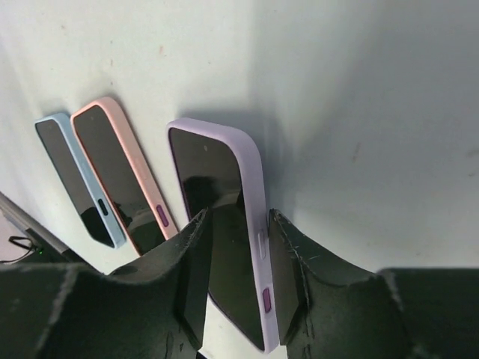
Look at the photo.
Only counting the approach direction, the pink-rimmed phone at [103, 132] is forward of the fingertip plane by 0.084 metres.
Only counting the approach direction, the pink case at [117, 117] is forward of the fingertip plane by 0.083 metres.
Only counting the approach direction, the phone case at [115, 231] is forward of the fingertip plane by 0.071 metres.
The arm's lateral step to align the jaws with the pink-rimmed phone at [103, 132] is 0.103 metres left.
For alignment with the pink case at [117, 117], the direction of travel is left.
